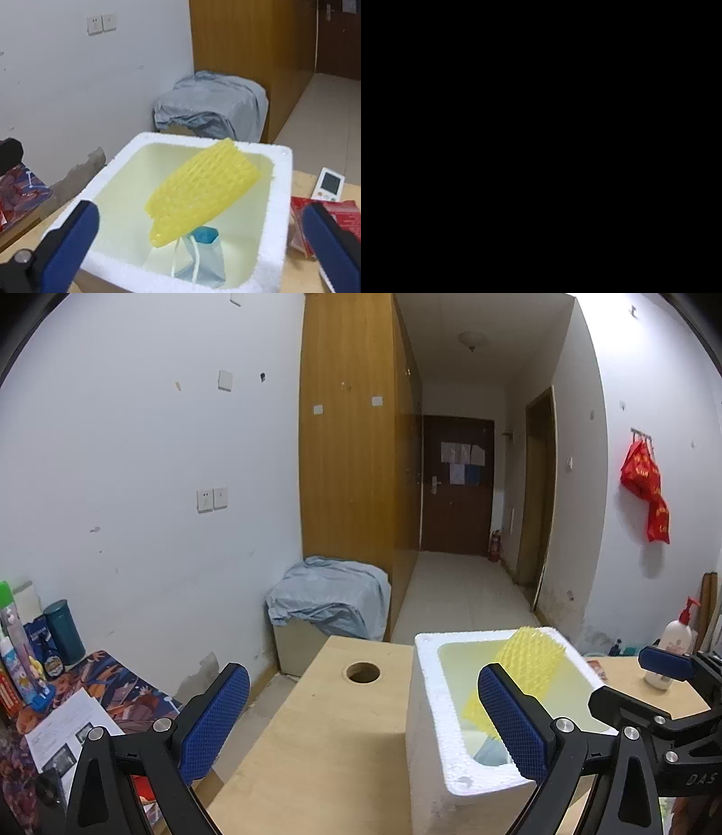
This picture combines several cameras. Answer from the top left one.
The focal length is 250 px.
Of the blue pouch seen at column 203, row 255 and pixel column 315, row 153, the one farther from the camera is pixel column 315, row 153.
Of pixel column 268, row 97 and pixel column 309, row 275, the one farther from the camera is pixel column 268, row 97.
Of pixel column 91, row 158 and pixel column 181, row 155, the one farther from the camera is pixel column 91, row 158.
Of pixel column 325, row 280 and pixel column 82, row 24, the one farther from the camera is pixel column 82, row 24.
